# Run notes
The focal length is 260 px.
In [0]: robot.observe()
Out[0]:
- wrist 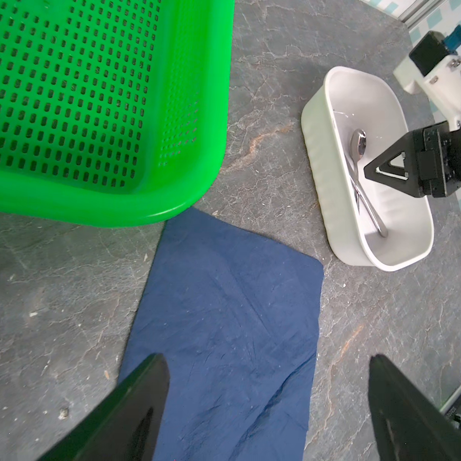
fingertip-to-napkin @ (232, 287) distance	16.8 centimetres
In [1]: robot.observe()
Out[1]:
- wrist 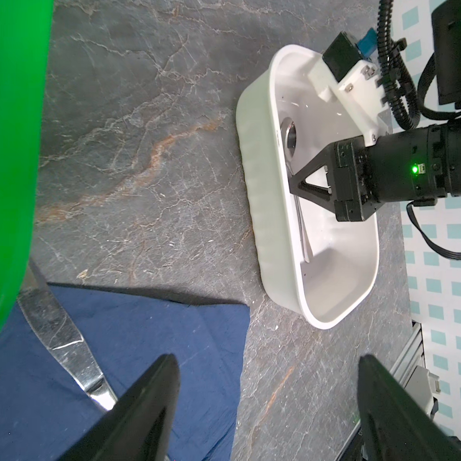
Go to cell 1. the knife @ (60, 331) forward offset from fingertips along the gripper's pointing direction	5.3 centimetres
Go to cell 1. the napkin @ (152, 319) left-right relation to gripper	Left
